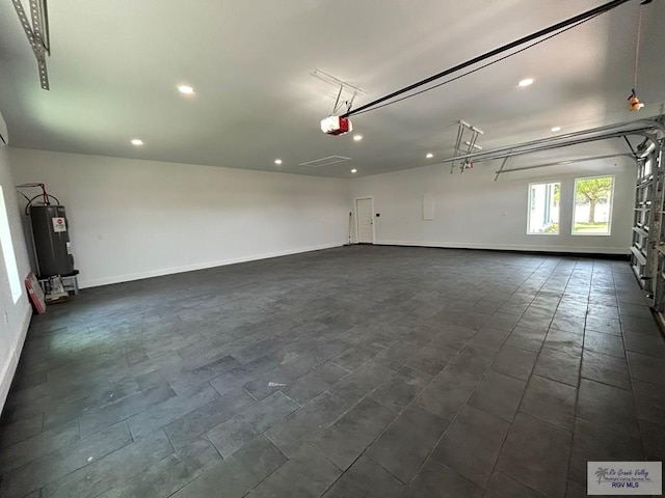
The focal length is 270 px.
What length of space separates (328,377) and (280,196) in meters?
7.60

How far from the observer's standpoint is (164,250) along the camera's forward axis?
6695 millimetres

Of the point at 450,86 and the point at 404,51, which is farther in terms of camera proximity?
the point at 450,86

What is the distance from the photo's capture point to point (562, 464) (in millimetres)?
1365

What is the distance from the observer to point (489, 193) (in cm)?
791

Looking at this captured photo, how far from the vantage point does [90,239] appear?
570 cm

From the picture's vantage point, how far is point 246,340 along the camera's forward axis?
9.64 feet

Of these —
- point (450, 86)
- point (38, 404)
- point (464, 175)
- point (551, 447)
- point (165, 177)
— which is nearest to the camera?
point (551, 447)

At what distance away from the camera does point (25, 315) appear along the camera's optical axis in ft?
11.8

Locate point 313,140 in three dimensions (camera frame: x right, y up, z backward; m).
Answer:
(-0.38, 2.16, -5.32)

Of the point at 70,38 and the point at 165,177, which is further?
the point at 165,177

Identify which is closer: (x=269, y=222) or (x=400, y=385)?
(x=400, y=385)

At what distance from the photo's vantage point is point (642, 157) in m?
5.05

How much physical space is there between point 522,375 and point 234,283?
492cm

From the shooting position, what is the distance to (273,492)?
4.24 ft

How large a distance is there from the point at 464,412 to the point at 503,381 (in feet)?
1.80

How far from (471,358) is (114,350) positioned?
142 inches

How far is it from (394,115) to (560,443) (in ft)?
13.3

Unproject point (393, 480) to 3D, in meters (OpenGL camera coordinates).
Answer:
(0.30, -1.15, -1.32)

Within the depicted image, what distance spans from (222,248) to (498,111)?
281 inches

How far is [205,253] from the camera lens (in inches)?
293

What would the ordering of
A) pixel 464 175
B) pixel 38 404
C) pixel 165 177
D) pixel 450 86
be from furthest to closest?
pixel 464 175, pixel 165 177, pixel 450 86, pixel 38 404

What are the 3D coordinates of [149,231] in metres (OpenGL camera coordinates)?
(-4.42, 0.41, -6.43)
